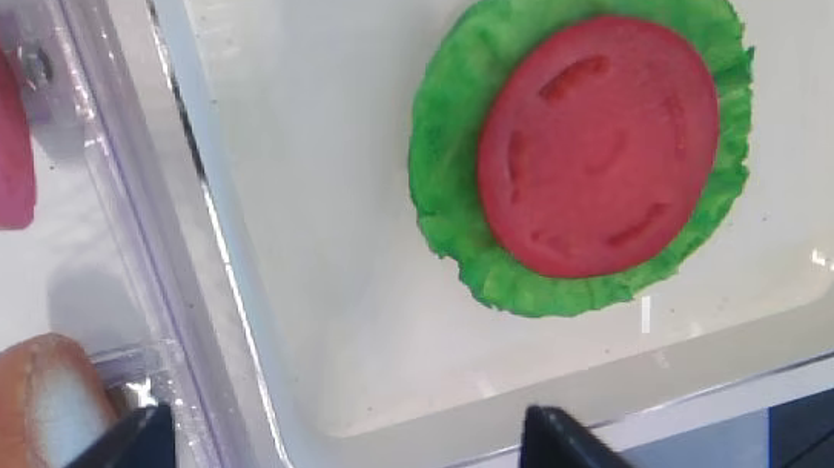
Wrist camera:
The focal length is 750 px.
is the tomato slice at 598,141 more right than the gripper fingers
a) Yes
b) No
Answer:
a) Yes
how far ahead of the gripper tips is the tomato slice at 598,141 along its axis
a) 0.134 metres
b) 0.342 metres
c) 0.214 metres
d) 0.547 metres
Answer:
a) 0.134 metres
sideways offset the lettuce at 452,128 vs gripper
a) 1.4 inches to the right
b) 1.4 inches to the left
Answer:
a) 1.4 inches to the right
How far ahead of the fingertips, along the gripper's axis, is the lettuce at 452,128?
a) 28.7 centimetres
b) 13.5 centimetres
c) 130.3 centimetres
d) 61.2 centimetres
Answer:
b) 13.5 centimetres
